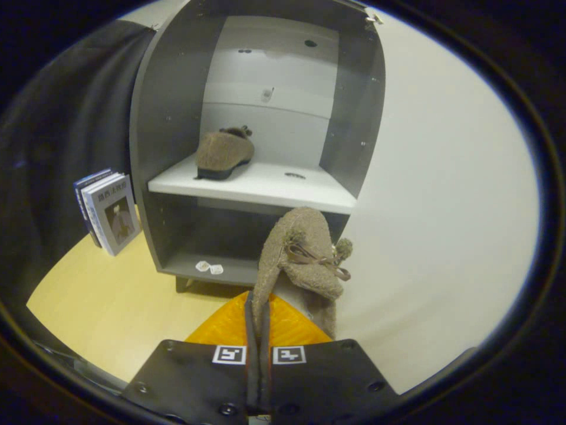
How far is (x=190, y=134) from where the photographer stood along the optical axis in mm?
375

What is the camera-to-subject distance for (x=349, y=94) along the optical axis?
349mm

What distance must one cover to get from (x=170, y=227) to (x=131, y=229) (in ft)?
0.997

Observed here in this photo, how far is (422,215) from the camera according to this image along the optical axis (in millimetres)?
170

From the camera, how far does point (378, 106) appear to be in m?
0.245

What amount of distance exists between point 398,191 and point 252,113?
0.416 metres

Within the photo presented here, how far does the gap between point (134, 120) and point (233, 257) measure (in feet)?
1.114

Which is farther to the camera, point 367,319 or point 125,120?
point 125,120

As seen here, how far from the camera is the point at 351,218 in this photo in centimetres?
30.9

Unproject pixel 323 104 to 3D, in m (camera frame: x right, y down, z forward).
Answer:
(0.121, -0.337, 0.446)

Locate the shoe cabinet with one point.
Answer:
[257, 147]

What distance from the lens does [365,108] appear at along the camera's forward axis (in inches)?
11.34

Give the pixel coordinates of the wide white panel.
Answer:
(440, 206)

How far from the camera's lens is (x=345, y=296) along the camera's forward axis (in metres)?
0.276

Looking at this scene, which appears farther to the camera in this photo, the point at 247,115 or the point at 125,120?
the point at 125,120

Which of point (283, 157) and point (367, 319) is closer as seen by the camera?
point (367, 319)

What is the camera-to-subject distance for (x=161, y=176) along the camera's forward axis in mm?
262

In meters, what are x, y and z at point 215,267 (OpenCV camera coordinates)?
(-0.128, 0.121, 0.340)

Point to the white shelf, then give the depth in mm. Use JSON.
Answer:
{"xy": [257, 183], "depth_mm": 302}

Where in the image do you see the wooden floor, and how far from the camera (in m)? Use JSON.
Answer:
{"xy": [115, 307], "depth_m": 0.268}

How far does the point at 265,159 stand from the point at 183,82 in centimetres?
32.2
